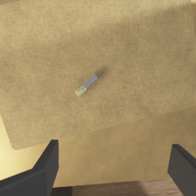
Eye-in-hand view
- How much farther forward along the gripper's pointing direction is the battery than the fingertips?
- approx. 10.9 in
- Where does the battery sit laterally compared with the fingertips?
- left 1.0 in
